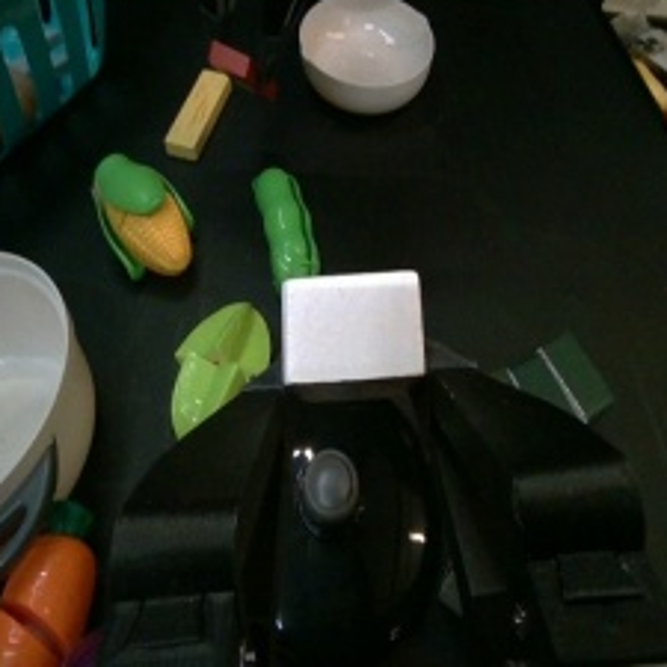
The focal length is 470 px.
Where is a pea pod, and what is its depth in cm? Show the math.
Location: (286, 220)
Opposite edges: (265, 229), (309, 219)
Span in pixels = sqrt((309 - 265)**2 + (229 - 219)**2) = 45 px
Physical span ~ 2.9 cm
Depth = focal length * physical span / span in pixels = 470 * 2.9 / 45 = 30.3 cm
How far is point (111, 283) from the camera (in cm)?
30.7
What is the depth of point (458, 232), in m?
0.336
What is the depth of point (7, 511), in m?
0.191
